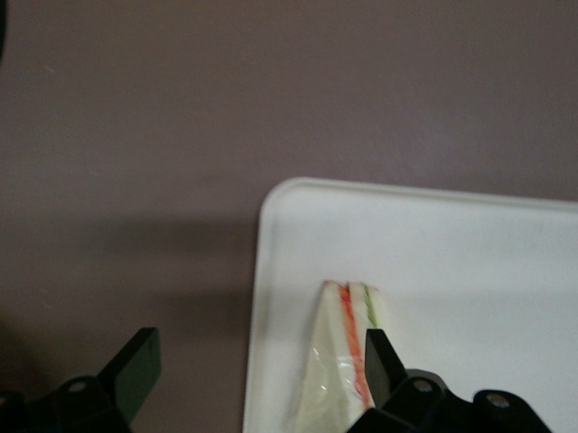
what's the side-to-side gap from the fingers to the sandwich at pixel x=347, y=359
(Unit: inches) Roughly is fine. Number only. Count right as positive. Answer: +2
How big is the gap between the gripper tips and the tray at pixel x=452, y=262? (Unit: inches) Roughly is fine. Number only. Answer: 8
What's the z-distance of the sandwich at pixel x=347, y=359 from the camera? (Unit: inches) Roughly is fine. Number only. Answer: 10
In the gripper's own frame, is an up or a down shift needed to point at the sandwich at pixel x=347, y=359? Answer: down
